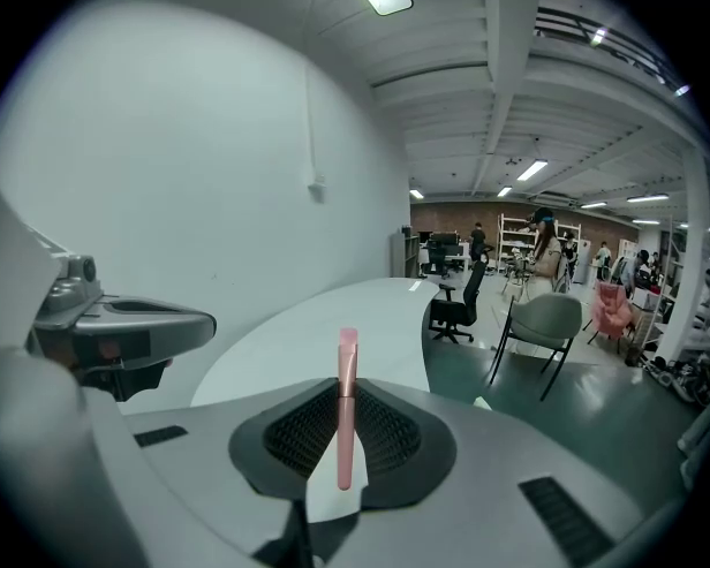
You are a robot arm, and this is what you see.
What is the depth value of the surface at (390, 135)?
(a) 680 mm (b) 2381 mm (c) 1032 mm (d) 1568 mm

(d)

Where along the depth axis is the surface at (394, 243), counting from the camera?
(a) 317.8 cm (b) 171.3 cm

(b)

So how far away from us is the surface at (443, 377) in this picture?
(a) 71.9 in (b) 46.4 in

(b)

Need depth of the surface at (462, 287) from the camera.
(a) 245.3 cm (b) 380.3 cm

(b)

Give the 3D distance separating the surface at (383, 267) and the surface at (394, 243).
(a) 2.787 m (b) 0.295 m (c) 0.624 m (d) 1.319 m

(b)

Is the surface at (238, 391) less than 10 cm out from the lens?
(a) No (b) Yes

(a)

